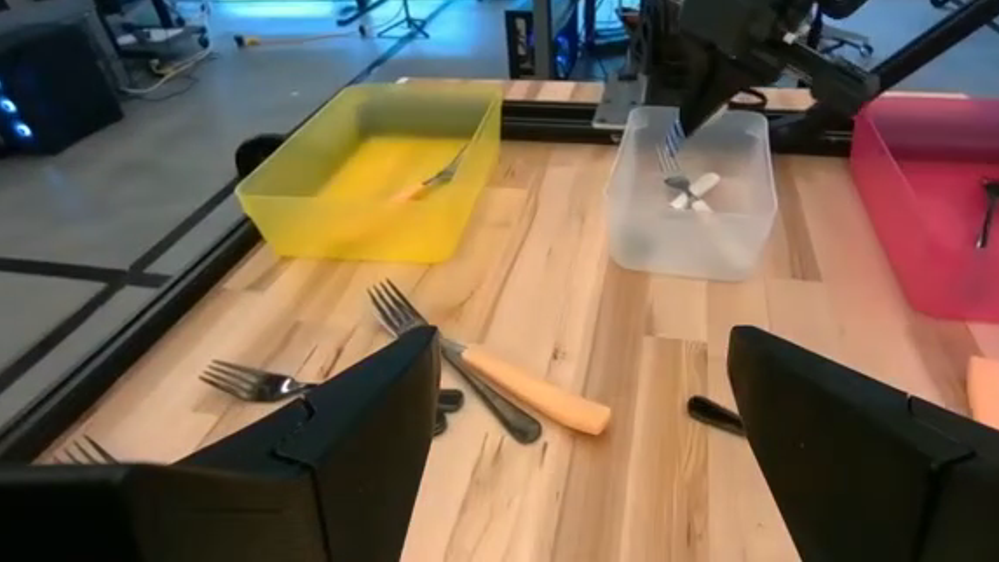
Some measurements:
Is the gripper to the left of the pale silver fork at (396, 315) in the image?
No
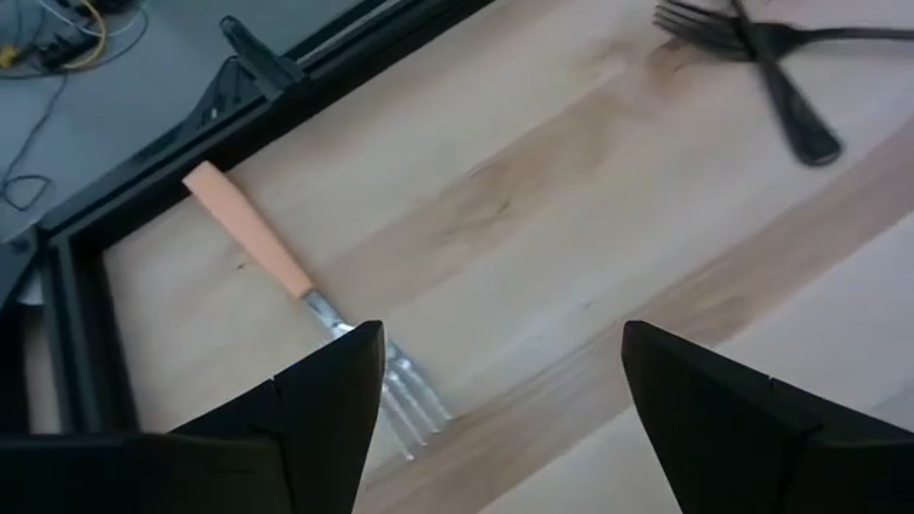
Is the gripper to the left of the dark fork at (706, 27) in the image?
Yes
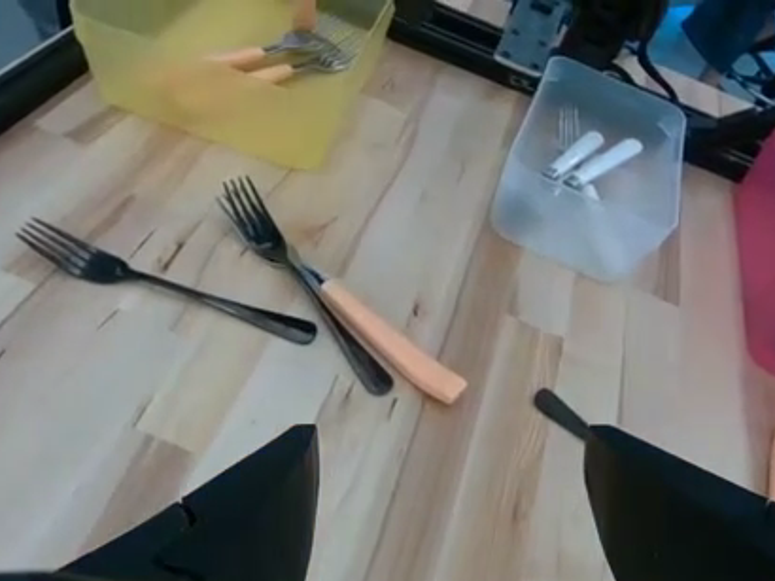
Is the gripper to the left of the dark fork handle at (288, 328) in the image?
No
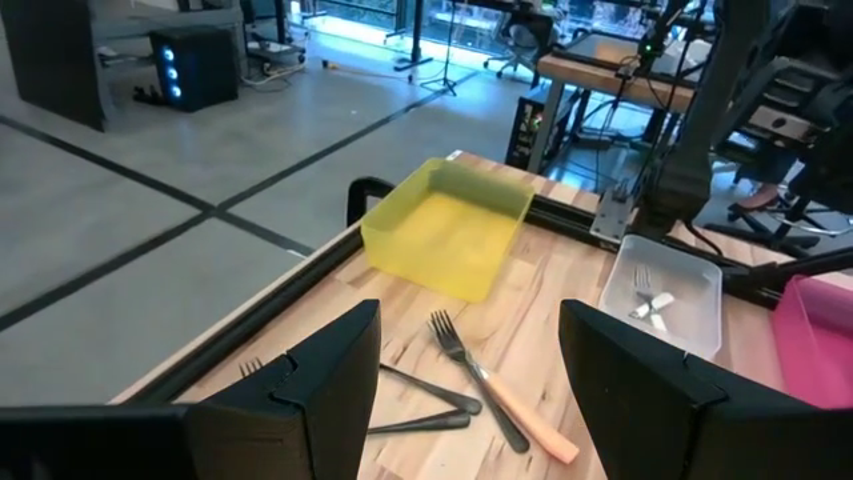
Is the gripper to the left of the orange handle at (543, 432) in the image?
Yes
